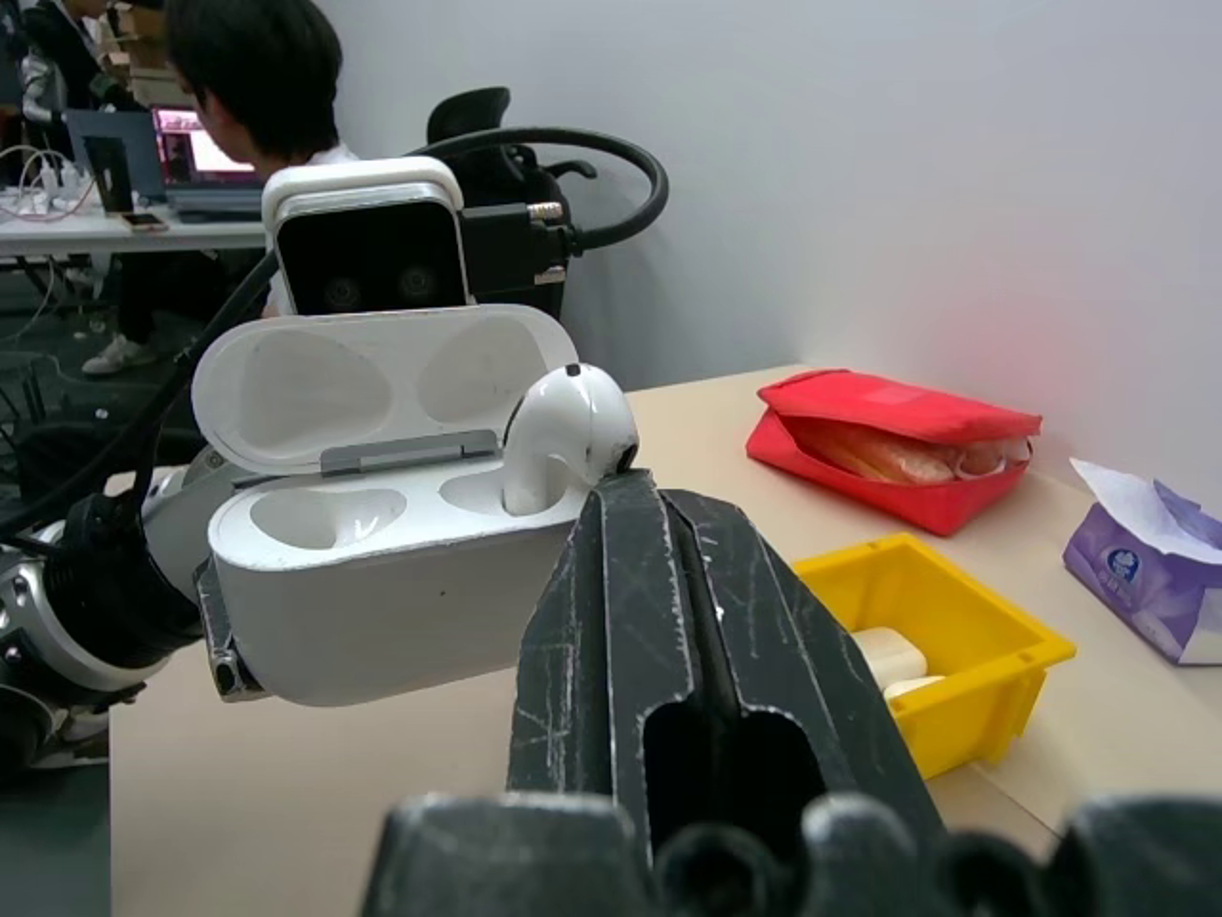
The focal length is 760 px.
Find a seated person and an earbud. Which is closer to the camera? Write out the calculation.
Seated person: pixel (270, 86), depth ≈ 92.9 cm
Earbud: pixel (566, 436), depth ≈ 10.5 cm
Compare the depths: 10.5 < 92.9
Closer to the camera: earbud
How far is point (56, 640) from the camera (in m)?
0.264
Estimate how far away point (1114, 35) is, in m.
0.600
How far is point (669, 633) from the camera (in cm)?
6.2
